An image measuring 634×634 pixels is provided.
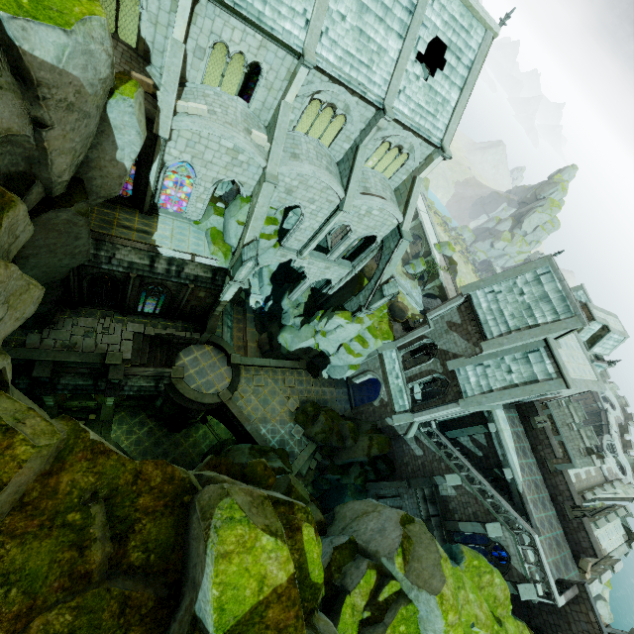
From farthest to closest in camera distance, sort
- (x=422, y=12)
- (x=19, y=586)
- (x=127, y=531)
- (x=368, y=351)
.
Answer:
(x=368, y=351), (x=422, y=12), (x=127, y=531), (x=19, y=586)

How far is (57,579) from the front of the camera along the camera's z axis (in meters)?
7.47

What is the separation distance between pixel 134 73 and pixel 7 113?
27.5 ft

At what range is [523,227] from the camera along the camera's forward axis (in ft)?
255

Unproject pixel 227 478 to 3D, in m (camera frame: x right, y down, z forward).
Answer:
(-3.52, 6.37, 12.46)

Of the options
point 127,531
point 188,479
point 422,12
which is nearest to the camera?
point 127,531

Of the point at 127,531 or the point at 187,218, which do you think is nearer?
the point at 127,531

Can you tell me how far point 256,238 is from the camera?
19.5 metres

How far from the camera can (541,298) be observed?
22.2 metres

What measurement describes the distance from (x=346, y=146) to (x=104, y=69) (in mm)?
15950

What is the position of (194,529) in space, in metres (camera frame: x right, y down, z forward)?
(-3.34, 5.80, 8.65)

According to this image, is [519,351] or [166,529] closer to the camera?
[166,529]

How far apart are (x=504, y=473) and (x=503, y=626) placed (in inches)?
350

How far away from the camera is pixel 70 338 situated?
71.9 ft

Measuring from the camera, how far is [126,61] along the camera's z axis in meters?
15.4

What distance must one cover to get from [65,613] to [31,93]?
13.4m

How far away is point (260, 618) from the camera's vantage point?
7613mm

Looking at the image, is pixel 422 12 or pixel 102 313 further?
pixel 102 313

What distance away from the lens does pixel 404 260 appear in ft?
206

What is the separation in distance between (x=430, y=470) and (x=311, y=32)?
3130cm

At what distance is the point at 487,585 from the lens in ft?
60.8

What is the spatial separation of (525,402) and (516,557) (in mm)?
11551

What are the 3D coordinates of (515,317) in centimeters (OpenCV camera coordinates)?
(1424, 4, 2273)
